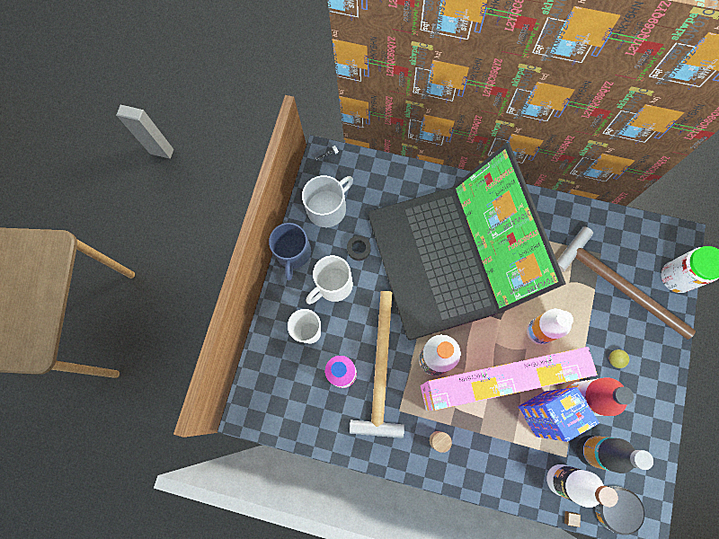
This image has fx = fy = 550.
I need to know: is the bottle located at (439, 355) nearer the camera than the point at (647, 304) is?
a) No b) Yes
b
Give the depth of the mug located at (331, 279) relative to the camera.
a) 0.50m b) 1.23m c) 0.79m d) 1.93m
b
At what distance from the camera does the point at (415, 313) appear?
a) 4.90m b) 1.20m c) 2.42m d) 9.92m
b
